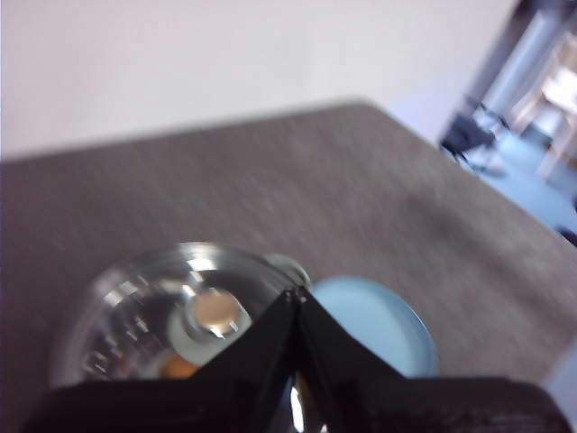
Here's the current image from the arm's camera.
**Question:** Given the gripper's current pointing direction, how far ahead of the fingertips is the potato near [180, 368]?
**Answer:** Approx. 8 in

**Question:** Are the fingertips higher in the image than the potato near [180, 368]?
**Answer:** Yes

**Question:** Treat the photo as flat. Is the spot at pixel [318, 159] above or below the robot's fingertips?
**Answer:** Above

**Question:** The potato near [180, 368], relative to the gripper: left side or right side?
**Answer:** Left

